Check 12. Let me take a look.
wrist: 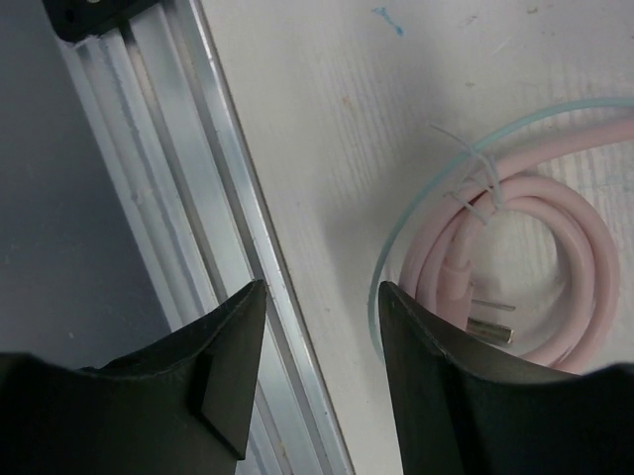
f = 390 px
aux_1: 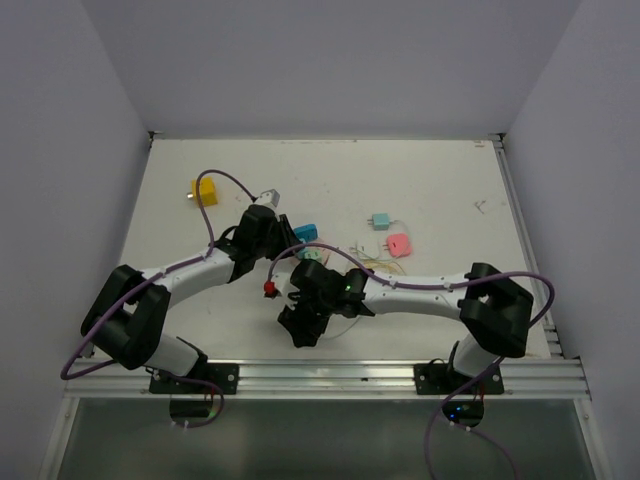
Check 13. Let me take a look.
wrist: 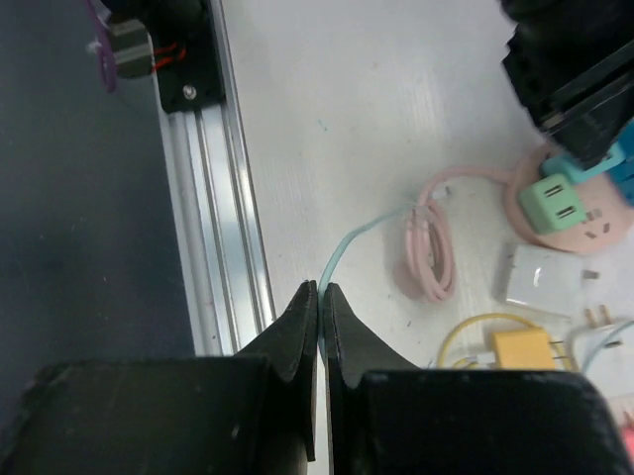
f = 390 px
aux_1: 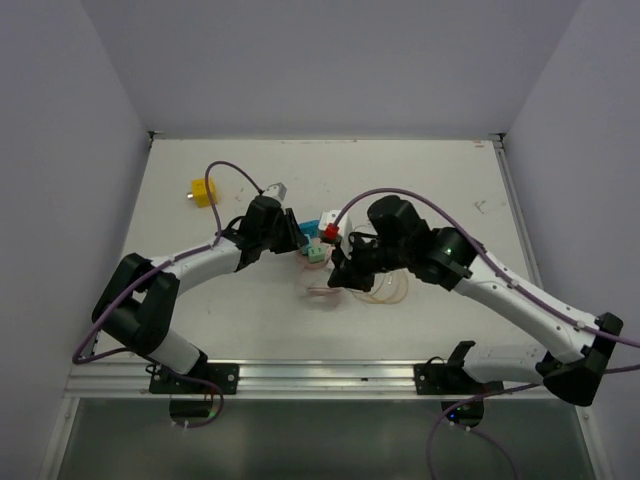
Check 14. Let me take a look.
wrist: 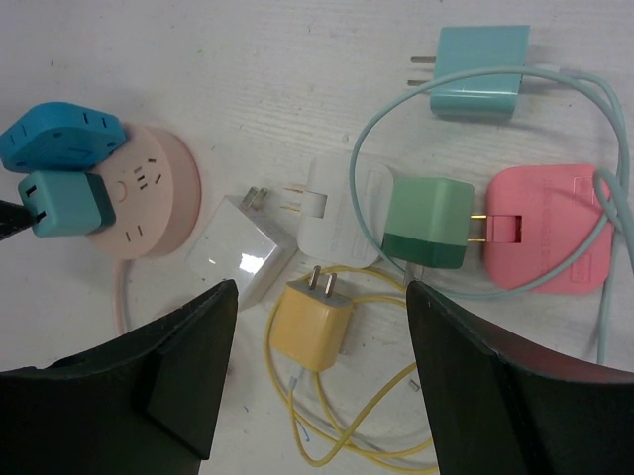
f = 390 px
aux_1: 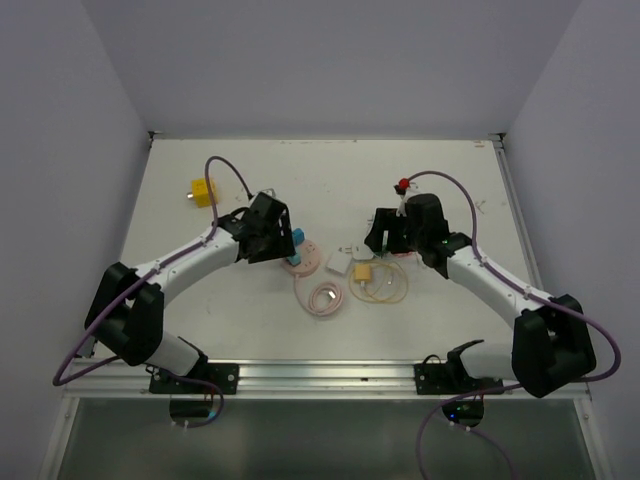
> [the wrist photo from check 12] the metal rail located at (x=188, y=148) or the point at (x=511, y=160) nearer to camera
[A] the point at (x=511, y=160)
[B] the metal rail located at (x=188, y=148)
A
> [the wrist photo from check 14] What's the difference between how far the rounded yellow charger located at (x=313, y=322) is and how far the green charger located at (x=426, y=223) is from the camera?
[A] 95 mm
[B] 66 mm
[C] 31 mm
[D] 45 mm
C
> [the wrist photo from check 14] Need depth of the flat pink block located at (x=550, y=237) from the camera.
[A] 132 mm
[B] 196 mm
B
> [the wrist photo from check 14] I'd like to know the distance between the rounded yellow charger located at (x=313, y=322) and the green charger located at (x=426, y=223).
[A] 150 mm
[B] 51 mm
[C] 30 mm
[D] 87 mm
D
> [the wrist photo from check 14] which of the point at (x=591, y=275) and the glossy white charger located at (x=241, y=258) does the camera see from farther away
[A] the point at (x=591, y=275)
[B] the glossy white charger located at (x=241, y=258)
B
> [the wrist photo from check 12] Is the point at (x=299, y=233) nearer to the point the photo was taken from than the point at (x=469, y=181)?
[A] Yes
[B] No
B
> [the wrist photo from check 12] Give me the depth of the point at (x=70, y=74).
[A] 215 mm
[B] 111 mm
A
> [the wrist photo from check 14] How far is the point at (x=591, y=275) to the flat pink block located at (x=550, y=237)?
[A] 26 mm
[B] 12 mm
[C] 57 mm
A
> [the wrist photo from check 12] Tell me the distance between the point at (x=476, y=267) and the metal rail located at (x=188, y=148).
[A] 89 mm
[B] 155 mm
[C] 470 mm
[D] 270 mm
B
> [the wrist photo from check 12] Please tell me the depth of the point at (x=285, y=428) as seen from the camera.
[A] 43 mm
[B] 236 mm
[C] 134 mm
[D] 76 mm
B
